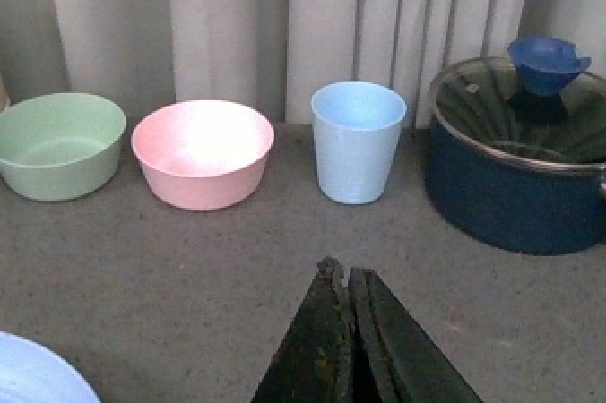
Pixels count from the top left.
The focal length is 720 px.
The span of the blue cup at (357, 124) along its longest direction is 4 in.
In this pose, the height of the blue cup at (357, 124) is 3 in.
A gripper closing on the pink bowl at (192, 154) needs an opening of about 4 in.
